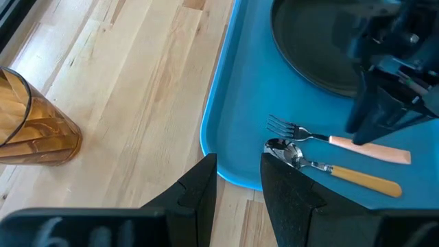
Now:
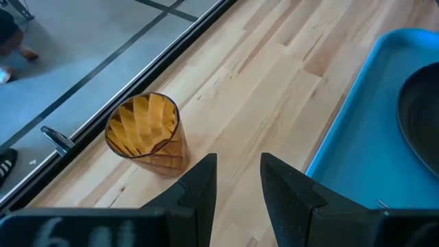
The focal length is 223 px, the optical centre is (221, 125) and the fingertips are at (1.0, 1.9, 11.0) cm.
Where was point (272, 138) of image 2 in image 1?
[167, 86]
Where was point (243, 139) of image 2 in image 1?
[137, 95]
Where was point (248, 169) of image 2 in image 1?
[148, 126]
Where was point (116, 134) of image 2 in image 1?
out of view
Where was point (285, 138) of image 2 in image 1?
[180, 82]
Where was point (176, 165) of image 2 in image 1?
[64, 146]
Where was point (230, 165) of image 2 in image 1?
[130, 126]
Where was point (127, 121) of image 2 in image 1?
out of view
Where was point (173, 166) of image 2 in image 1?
[61, 148]
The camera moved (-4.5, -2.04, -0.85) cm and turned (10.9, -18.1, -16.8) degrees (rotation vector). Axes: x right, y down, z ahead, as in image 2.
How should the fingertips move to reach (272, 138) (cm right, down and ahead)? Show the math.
In image 1: (167, 86)
Lens distortion: small
Without the rotation = (167, 86) rotated by (-10.9, 18.1, 16.8) degrees = (245, 126)
Parallax in x = 245 - 272 = -27 px
Pixels from centre = 245 - 221 = 24 px
Depth = (focal length * move right - pixels from centre * move ahead) / parallax = (223 * (-4.5) - 24 * (-0.85)) / (-27) = (-1003.5 - (-20.4)) / (-27) = -983.1 / (-27) = 36.4 cm
Right of the camera = (x - centre x) * depth / focal length = (272 - 221) * 36.4 / 223 = 8.3 cm
Down from the camera = (y - centre y) * depth / focal length = (138 - 125) * 36.4 / 223 = 2.1 cm
Offset = (right, down, depth) - fingertips = (8.3, 2.1, 36.4) - (1.0, 1.9, 11.0) = (7.3, 0.2, 25.4) cm
Between the fingers? no
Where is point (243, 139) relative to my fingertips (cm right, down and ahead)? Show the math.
In image 1: (137, 95)
Lens distortion: small
Without the rotation = (137, 95) rotated by (-10.9, 18.1, 16.8) degrees = (216, 126)
Parallax in x = 216 - 243 = -27 px
Pixels from centre = 216 - 221 = -5 px
Depth = (focal length * move right - pixels from centre * move ahead) / parallax = (223 * (-4.5) - (-5) * (-0.85)) / (-27) = (-1003.5 - 4.25) / (-27) = -1007.75 / (-27) = 37.3 cm
Right of the camera: about 3.8 cm
Down from the camera: about 2.3 cm
Offset = (right, down, depth) - fingertips = (3.8, 2.3, 37.3) - (1.0, 1.9, 11.0) = (2.8, 0.4, 26.3) cm
Between the fingers? no
